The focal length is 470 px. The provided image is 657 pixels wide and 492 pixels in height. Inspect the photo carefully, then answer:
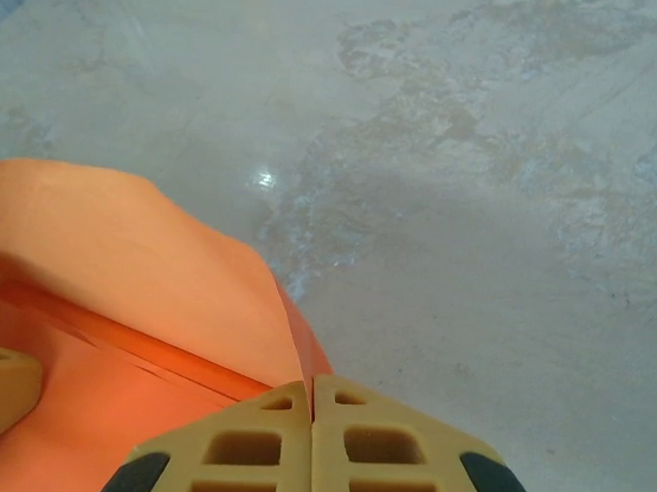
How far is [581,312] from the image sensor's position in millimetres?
278

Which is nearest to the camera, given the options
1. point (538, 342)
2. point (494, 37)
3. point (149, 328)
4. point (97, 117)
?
point (149, 328)

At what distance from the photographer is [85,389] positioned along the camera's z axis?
0.462 ft

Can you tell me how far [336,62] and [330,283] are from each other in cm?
22.5

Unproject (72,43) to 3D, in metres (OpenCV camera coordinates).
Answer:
(-0.296, -0.235, 0.519)

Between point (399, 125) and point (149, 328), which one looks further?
point (399, 125)

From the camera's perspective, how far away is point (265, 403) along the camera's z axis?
0.080 m

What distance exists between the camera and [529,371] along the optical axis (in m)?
0.266

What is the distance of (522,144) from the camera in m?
0.345

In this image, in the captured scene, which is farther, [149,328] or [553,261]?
[553,261]

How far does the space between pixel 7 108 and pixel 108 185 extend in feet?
1.598

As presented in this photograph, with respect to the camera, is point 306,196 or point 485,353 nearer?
point 485,353

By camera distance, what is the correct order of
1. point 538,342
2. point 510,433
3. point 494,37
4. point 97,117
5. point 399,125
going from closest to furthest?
point 510,433 < point 538,342 < point 399,125 < point 494,37 < point 97,117

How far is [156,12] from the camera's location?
1.712 ft

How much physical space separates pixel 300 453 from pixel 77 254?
0.095m

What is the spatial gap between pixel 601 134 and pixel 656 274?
11.4cm

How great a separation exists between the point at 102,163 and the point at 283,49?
203 mm

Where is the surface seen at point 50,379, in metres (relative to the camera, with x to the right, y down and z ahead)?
(-0.088, 0.042, 0.144)

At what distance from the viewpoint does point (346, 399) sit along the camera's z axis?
0.084 metres

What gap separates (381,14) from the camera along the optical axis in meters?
0.451

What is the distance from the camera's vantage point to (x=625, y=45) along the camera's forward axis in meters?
0.379

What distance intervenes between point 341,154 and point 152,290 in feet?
0.863

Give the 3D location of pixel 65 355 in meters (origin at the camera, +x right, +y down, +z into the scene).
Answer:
(-0.084, 0.035, 0.146)
